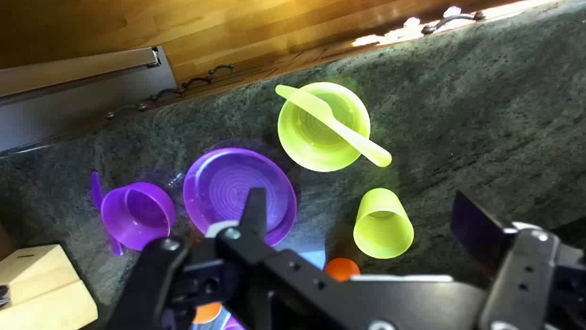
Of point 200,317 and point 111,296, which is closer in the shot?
point 200,317

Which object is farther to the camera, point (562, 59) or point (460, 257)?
point (460, 257)

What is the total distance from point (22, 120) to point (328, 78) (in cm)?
81.2

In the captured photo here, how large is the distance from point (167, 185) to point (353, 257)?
333 millimetres

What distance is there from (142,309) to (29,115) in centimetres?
101.9

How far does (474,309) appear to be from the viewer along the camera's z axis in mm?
83

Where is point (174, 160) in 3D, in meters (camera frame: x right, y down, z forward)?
(-0.191, -0.008, 0.559)

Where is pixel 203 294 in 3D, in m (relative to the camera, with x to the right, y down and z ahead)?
(-0.029, 0.043, 0.114)

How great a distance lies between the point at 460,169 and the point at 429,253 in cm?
14.8

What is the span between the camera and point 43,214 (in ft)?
2.152

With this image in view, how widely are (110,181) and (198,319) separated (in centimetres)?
29.7

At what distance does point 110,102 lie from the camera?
1.128m

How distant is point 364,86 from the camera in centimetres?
46.3

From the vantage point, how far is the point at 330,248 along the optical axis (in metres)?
0.575

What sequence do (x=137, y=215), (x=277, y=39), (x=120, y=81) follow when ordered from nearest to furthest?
(x=137, y=215)
(x=120, y=81)
(x=277, y=39)

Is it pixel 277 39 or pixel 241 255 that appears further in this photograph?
pixel 277 39

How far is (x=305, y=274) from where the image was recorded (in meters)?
0.088

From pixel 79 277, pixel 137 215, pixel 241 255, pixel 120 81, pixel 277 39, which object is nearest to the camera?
pixel 241 255

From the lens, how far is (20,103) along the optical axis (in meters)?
0.850

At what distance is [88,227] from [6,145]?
37.5cm

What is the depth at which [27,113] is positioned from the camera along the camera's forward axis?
86.5 centimetres

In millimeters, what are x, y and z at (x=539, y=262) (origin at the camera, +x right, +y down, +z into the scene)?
(67, 27, 94)

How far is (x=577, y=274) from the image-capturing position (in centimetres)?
11.0
